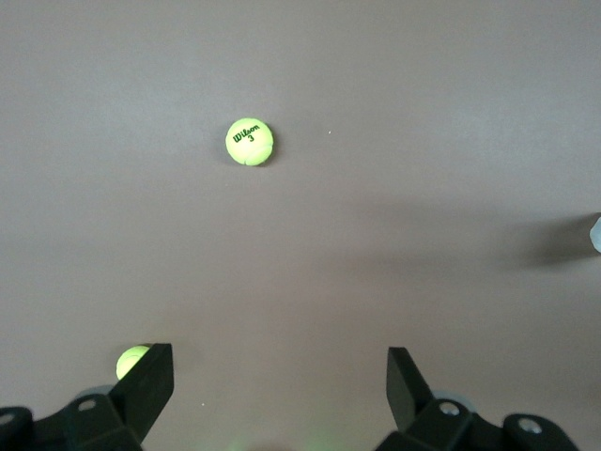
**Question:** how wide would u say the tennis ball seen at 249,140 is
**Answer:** approx. 0.067m

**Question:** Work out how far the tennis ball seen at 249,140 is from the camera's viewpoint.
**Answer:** approx. 0.512m

